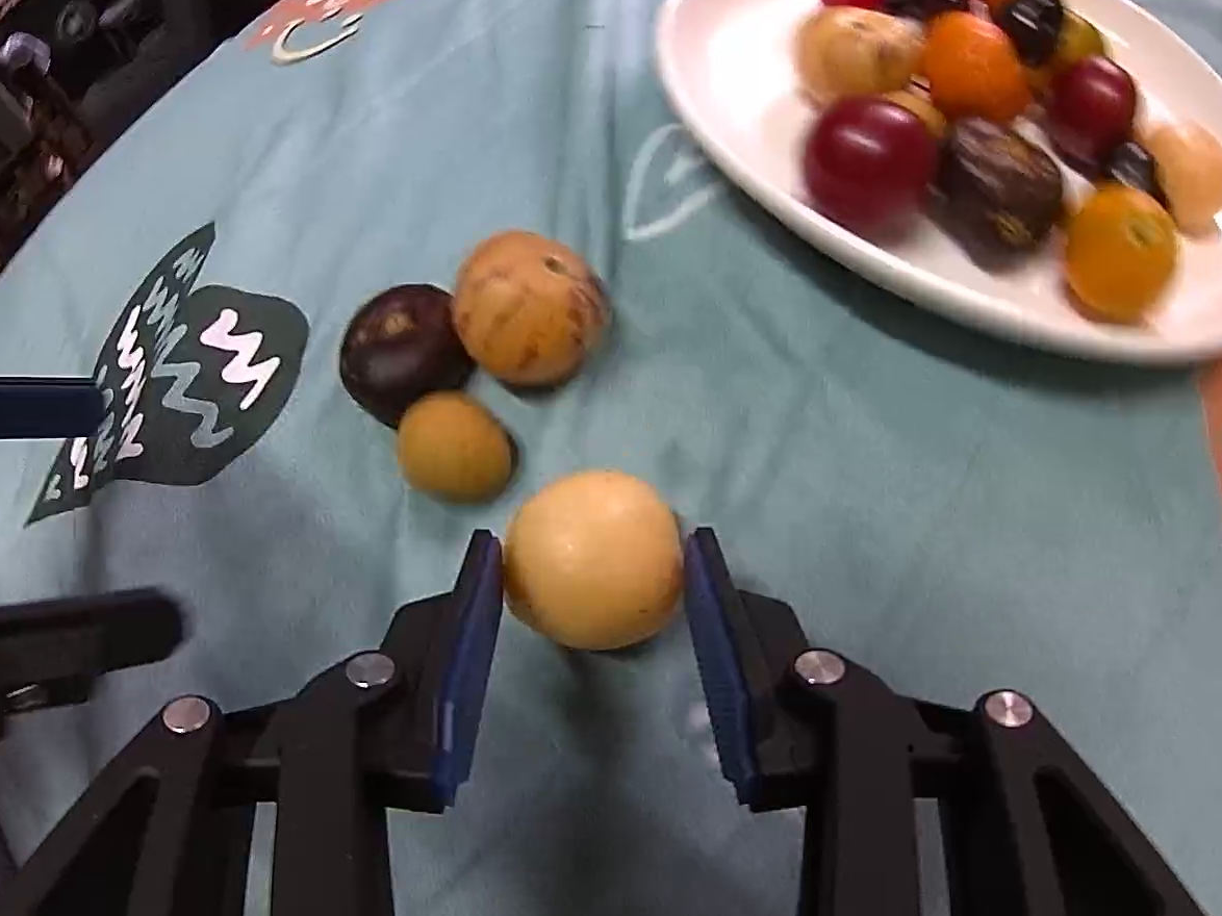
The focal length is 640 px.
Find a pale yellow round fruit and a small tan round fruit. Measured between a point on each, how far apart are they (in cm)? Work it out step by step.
Pale yellow round fruit: at (593, 558), depth ≈ 11.8 cm
Small tan round fruit: at (456, 447), depth ≈ 14.9 cm
Difference in the image plane ≈ 3.7 cm
Depth difference = 14.9 − 11.8 = 3.1 cm
Total distance = √(difference in the image plane² + depth difference²) = √(3.7² + 3.1²) = 4.8 cm
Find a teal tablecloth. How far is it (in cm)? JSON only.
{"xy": [503, 103], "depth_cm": 24.6}
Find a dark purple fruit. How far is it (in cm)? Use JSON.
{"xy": [404, 350], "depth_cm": 16.8}
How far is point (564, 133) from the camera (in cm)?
22.3
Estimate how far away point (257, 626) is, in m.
0.15
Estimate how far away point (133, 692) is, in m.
0.14
